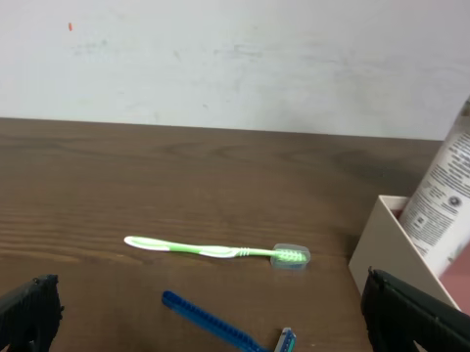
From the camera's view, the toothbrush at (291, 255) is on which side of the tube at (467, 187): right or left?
left
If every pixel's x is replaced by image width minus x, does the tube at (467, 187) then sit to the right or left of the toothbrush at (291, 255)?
left
